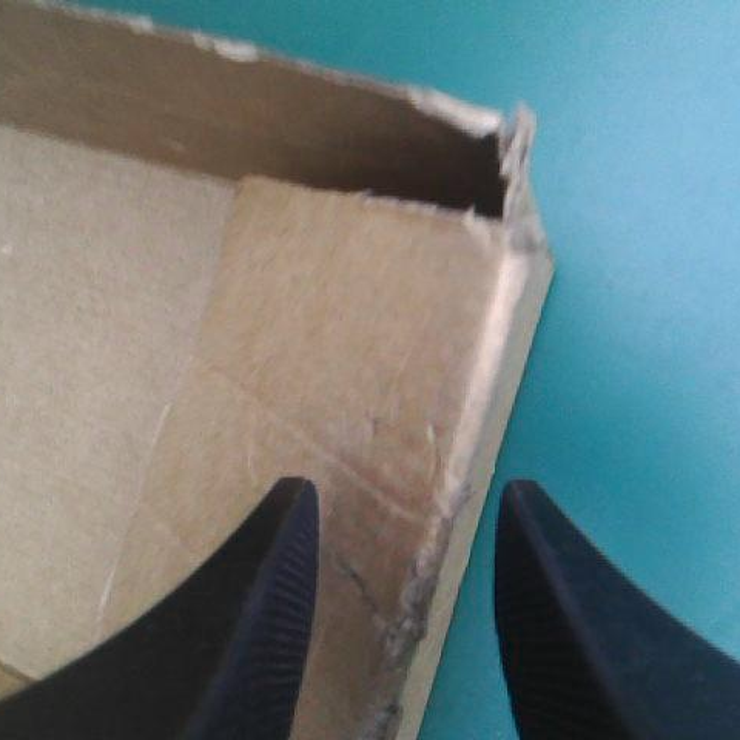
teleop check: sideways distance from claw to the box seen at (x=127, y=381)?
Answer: left 3.2 in
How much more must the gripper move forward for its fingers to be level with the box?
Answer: 4.0 in
